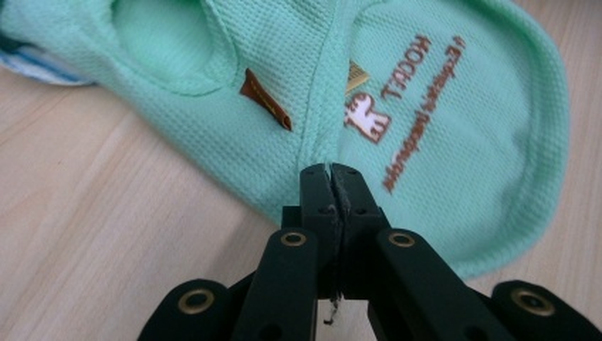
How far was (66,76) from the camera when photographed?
133 millimetres

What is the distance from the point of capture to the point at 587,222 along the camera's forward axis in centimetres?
14.0

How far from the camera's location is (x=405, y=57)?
0.486ft

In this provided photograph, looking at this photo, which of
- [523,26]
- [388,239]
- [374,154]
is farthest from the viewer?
[523,26]

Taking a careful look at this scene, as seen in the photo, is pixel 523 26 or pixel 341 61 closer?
pixel 341 61

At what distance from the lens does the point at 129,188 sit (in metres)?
0.126

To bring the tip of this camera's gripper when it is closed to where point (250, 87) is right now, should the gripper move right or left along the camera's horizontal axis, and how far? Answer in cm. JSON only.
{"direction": "left", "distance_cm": 3.0}

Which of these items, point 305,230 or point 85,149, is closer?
point 305,230

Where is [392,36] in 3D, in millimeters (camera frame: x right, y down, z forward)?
(45, -67, 152)

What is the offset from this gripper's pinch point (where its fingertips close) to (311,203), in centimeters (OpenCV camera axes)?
(-0.7, 0.1, -3.1)

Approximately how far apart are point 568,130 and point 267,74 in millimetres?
146

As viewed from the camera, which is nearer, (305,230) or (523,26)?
(305,230)

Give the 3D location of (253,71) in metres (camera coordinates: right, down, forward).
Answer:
(-0.019, -0.040, 0.125)

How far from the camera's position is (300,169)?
109mm

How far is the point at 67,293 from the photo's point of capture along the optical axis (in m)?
0.112

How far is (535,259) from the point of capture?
0.433 ft

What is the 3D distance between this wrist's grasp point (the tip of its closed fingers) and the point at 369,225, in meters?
0.037

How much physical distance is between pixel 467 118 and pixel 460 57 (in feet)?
0.118

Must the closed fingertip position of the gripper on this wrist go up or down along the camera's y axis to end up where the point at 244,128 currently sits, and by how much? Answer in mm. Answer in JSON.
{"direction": "up", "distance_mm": 23}

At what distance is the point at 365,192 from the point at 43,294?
121 mm

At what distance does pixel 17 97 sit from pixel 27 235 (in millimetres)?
62

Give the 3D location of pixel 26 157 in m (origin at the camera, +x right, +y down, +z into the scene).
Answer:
(-0.113, -0.006, 0.126)

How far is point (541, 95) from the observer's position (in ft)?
0.498

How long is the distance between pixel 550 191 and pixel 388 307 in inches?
4.74

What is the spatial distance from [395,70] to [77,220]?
15.0 centimetres

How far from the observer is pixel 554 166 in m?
0.142

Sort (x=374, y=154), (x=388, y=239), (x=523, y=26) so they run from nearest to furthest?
(x=388, y=239) < (x=374, y=154) < (x=523, y=26)
